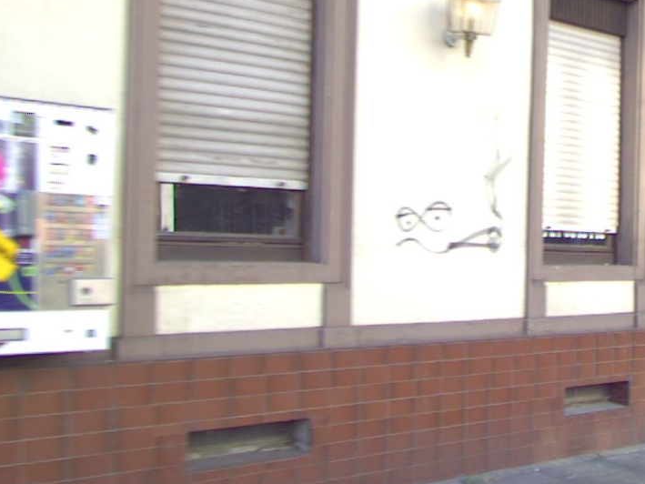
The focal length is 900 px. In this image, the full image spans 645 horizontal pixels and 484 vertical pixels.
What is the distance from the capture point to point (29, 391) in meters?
4.29

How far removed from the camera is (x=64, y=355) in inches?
174

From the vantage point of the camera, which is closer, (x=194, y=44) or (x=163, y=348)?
(x=163, y=348)

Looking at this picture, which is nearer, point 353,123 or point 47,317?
point 47,317

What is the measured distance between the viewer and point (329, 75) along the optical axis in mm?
5245

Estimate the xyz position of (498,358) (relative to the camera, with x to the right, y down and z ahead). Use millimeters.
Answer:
(1133, 726, 5729)

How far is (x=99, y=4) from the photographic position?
4.58 metres

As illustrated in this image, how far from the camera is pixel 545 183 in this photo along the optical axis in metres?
6.11

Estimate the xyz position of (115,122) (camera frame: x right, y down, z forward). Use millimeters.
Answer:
(-983, -562, 4628)

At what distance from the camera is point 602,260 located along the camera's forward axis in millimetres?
6399

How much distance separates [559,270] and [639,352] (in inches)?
39.3

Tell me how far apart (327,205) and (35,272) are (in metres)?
1.75

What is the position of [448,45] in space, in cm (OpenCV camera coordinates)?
(80, -119, 568)

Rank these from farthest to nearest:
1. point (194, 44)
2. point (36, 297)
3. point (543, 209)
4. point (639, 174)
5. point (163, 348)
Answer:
point (639, 174) → point (543, 209) → point (194, 44) → point (163, 348) → point (36, 297)

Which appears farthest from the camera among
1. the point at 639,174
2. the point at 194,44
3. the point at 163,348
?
the point at 639,174

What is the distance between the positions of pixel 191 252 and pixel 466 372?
6.09 ft

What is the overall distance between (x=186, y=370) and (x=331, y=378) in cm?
84

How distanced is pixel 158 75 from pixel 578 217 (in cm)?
327

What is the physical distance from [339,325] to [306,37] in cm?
160

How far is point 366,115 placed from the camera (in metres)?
5.37

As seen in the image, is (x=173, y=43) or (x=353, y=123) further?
(x=353, y=123)

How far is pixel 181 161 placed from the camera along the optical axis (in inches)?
195

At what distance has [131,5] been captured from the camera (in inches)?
181
